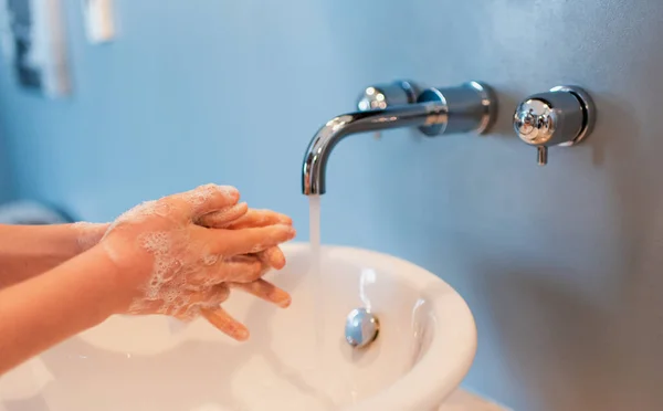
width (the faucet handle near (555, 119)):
4.7 cm
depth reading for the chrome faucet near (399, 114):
85.1 cm
